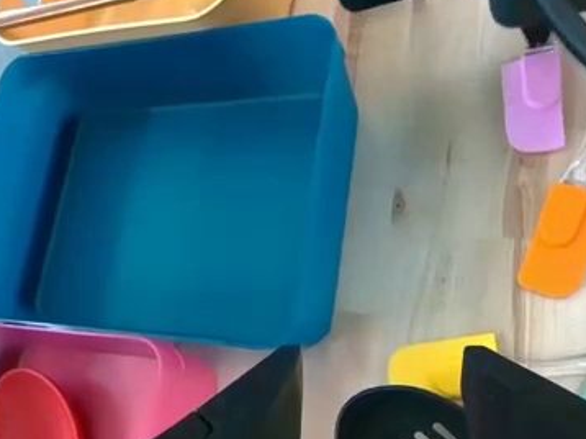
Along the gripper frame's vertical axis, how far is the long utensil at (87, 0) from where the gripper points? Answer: Up: 110 millimeters.
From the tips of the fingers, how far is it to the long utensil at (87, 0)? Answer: 376 millimeters.
